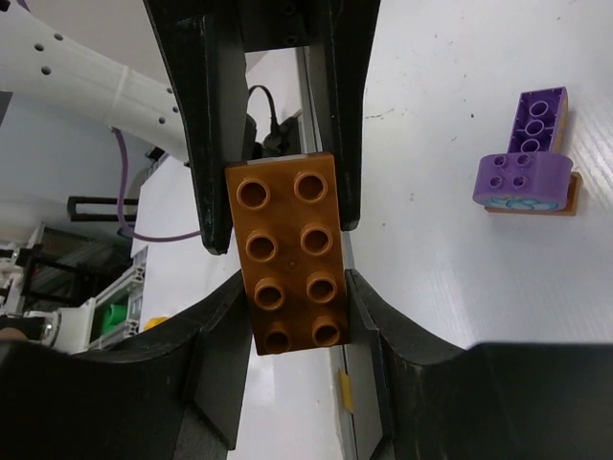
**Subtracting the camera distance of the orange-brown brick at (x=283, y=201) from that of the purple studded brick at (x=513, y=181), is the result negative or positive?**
positive

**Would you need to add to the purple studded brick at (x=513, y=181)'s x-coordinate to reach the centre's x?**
no

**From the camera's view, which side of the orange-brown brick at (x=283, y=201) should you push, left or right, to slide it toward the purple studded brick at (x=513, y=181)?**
left

